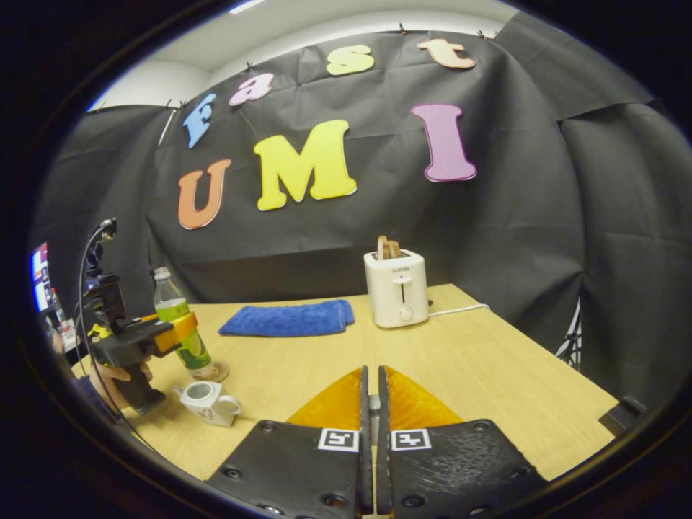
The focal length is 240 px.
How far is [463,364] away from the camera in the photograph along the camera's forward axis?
0.287m

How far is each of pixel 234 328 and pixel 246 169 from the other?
59.9 cm

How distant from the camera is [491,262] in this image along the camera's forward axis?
59.0 cm

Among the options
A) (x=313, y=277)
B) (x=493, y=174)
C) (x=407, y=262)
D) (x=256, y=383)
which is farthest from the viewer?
(x=313, y=277)

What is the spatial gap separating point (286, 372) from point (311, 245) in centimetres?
44.5

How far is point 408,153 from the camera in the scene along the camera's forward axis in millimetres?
586

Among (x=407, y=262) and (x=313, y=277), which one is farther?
(x=313, y=277)

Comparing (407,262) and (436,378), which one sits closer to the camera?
(436,378)

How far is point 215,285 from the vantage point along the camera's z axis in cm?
82.6

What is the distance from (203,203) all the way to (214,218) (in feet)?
0.339

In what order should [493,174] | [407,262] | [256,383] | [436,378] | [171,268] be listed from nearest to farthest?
[436,378]
[256,383]
[407,262]
[493,174]
[171,268]

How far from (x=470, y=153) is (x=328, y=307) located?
24.43 inches

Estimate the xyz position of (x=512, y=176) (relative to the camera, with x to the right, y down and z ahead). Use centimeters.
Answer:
(45.4, -28.1, 51.4)

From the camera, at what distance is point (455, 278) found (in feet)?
2.157

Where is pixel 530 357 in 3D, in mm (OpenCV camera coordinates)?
(276, 162, 248)

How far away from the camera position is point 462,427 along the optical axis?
0.057 m

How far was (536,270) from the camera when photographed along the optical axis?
53.2 cm

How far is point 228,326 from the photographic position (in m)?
0.543

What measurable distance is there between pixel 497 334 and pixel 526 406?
20.2 centimetres

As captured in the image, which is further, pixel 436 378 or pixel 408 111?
pixel 408 111

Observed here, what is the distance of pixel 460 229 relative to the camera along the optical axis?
0.607m

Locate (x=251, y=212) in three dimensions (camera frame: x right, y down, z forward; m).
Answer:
(-0.321, -0.186, 0.749)

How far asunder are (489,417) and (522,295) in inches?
21.44
